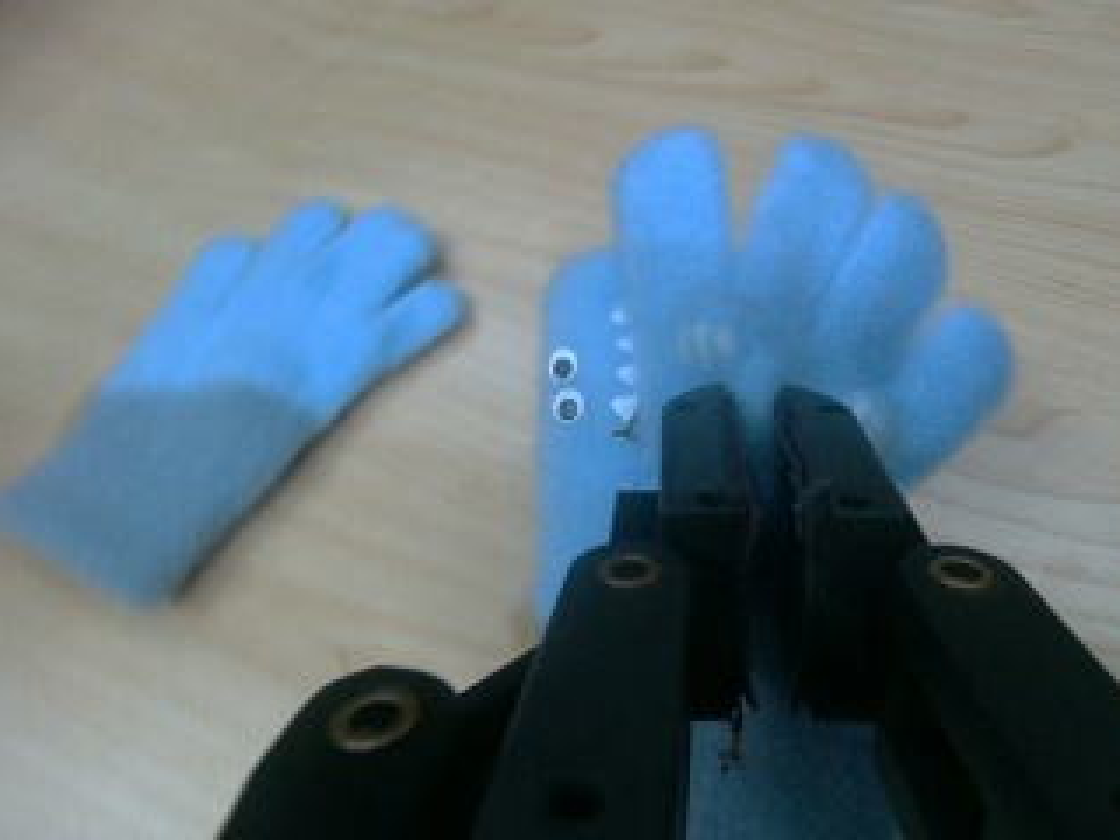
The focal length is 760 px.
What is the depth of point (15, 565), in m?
0.204
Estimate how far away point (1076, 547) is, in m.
0.190
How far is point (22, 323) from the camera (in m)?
0.237
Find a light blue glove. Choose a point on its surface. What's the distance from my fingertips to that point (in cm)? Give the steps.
Where the fingertips would meet: pixel (734, 463), depth ≈ 11.2 cm
Light blue glove: pixel (302, 309), depth ≈ 21.8 cm
Ahead = object depth - fingertip depth = 21.8 - 11.2 = 10.6 cm
Right of the fingertips ≈ -11.6 cm
Down from the fingertips ≈ -3.8 cm
Total distance = √(ahead² + right² + down²) = √(10.6² + (-11.6)² + (-3.8)²) = 16.2 cm
